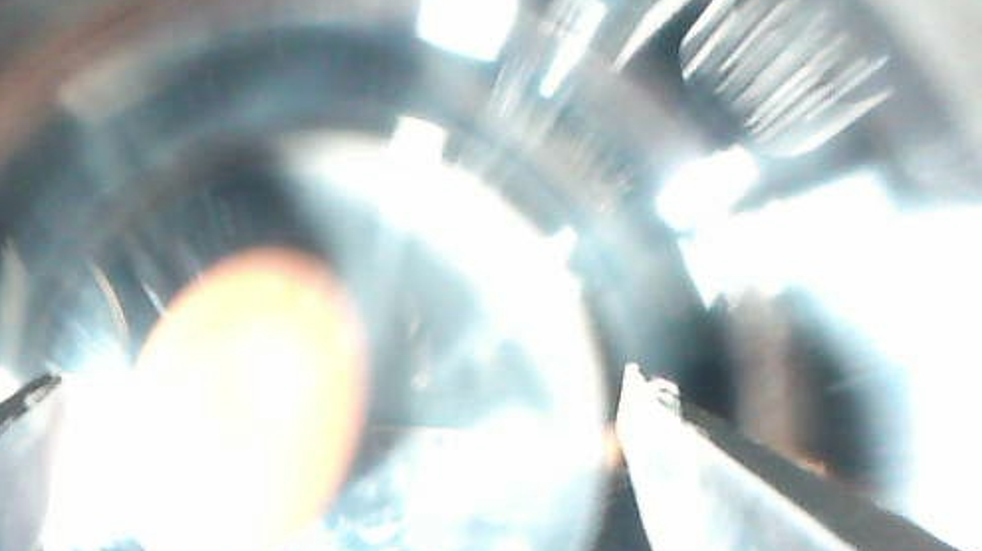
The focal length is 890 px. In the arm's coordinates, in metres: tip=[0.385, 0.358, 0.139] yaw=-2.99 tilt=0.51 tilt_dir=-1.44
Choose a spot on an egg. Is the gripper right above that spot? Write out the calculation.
Egg: at (245, 417)
Spot straight below the gripper: (357, 400)
Error right in the image ≈ -0.028 m
Error up in the image ≈ -0.004 m
Image right, in the arm's axes = (cos(yaw), sin(yaw)) = (cos(-2.99), sin(-2.99)) = (-0.989, -0.151)
Image up, in the arm's axes = (-sin(yaw), cos(yaw)) = (0.151, -0.989)
Move = error right × image right + error up × image up = -0.028 × (-0.989, -0.151) + (-0.004) × (0.151, -0.989) = (0.027, 0.008) m
New position = tip + move = (0.385, 0.358) + (0.027, 0.008) = (0.412, 0.366) m
Length of the move = √(0.027² + 0.008²) = 0.028 m
Lined up (within 0.02 m)? 0.028 ≥ 0.02, so no
